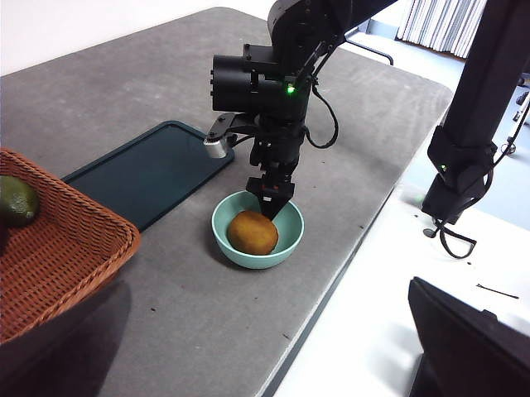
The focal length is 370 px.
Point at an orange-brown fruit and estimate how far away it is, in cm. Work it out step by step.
Position in the image: (253, 232)
Edges: (229, 225), (277, 241)
Span in pixels = sqrt((277 - 229)^2 + (241 - 225)^2) = 51 px
Physical span: about 6.7 cm
Depth = focal length * physical span / span in pixels = 370 * 6.7 / 51 = 48.6 cm
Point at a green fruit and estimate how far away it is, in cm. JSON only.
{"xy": [16, 201], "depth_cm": 46.5}
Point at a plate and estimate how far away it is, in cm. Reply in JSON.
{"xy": [149, 169], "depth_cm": 61.1}
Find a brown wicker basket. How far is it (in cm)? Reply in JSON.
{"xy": [50, 248], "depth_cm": 47.4}
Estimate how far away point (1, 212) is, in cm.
45.7
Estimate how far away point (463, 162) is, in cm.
51.6
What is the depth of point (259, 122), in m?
0.433
